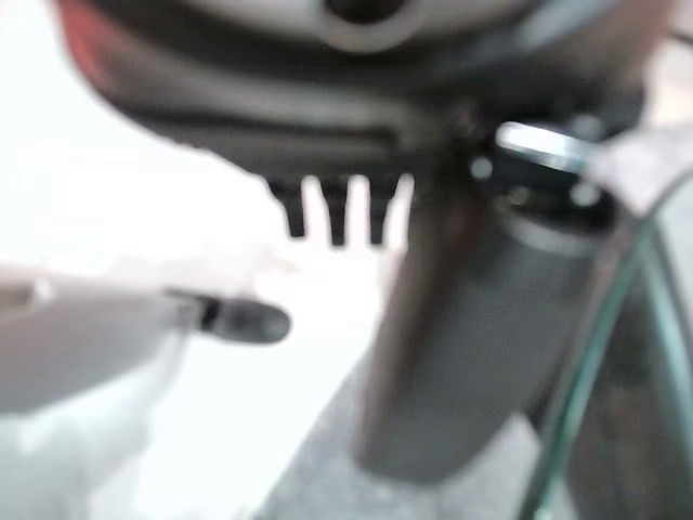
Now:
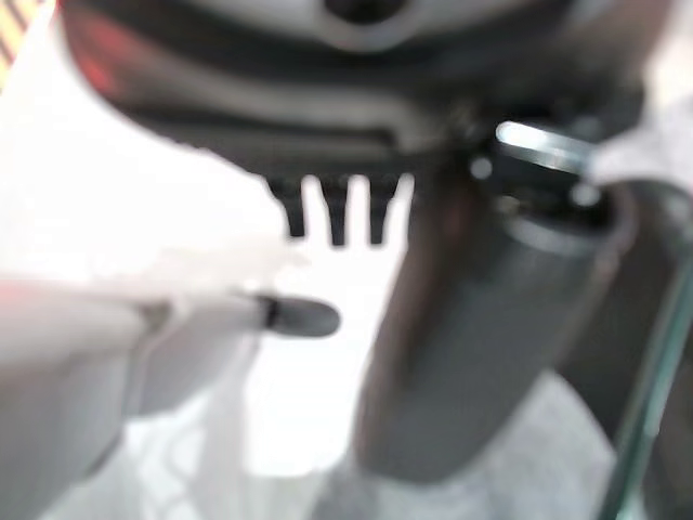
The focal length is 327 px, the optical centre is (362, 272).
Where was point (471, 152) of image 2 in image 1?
on the gripper
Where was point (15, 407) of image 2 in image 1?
out of view
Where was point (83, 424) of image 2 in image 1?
out of view
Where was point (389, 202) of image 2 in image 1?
on the gripper
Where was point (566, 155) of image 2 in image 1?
on the gripper
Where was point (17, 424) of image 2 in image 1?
out of view
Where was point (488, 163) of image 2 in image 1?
on the gripper
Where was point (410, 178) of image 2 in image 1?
on the gripper
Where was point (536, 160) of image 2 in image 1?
on the gripper
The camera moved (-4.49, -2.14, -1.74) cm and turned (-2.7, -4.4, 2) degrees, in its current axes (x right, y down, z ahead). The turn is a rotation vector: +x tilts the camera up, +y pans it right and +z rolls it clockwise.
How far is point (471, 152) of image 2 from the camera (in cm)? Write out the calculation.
In image 1: it moves with the camera, so can't triangulate
Depth ≈ 7.1 cm
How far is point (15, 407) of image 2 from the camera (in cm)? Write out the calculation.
In image 1: out of view, so can't triangulate
Depth ≈ 7.2 cm
